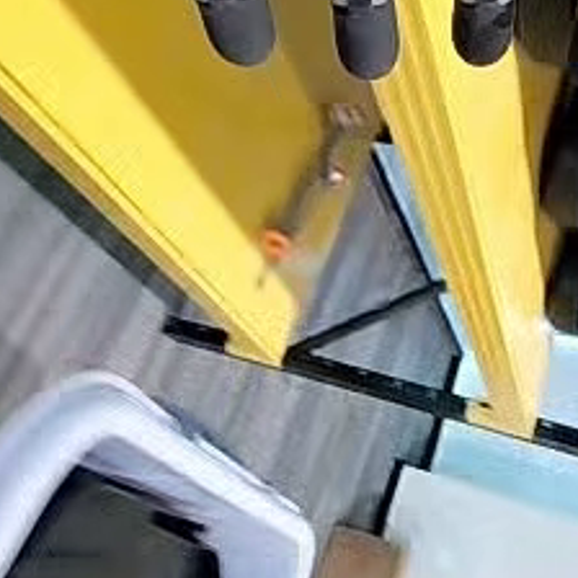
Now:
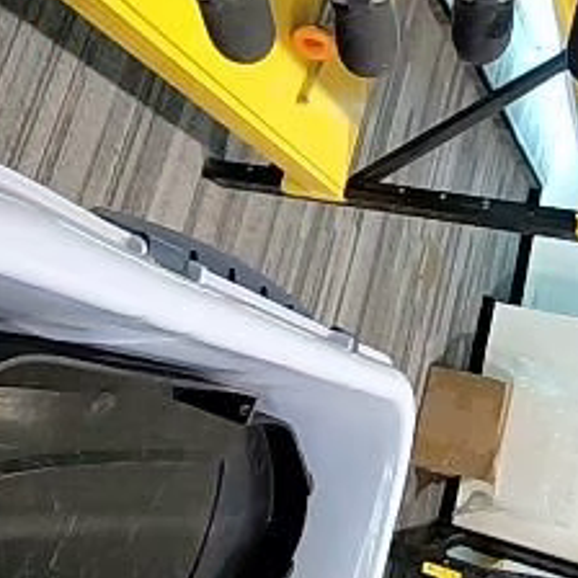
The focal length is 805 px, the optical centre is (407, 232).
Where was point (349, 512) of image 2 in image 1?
out of view
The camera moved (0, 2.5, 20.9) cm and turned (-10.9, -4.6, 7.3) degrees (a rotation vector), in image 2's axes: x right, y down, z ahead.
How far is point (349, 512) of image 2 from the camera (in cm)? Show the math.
Match in image 1: out of view, so can't triangulate
Depth by eye: about 47.4 cm
